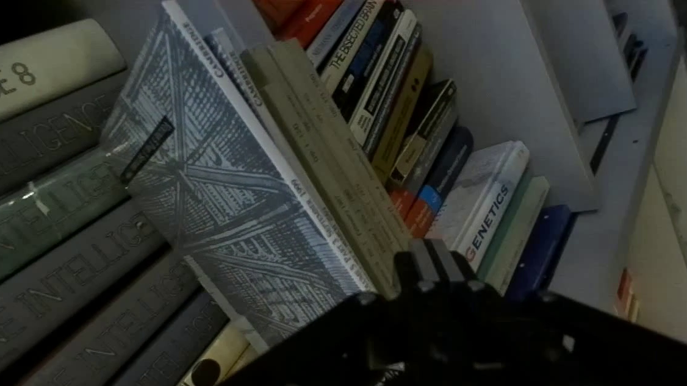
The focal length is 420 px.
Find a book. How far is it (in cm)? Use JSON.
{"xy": [38, 67], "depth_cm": 28.2}
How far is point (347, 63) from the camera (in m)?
0.48
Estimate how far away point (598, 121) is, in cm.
83.3
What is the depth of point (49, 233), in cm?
26.7
